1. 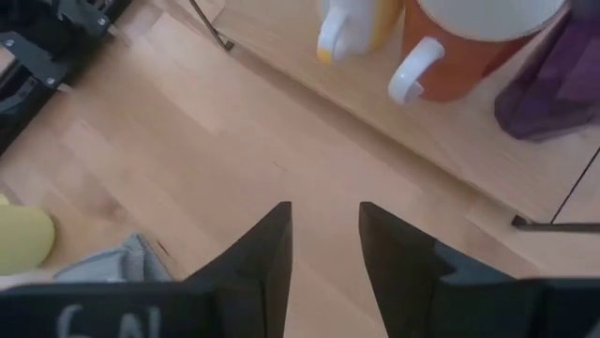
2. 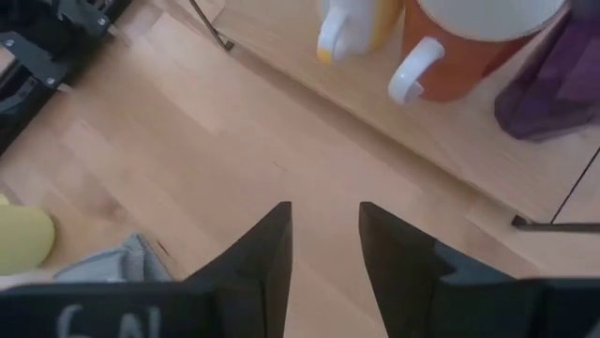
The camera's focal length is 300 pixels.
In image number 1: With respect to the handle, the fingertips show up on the left side of the frame.
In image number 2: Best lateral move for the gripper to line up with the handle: right.
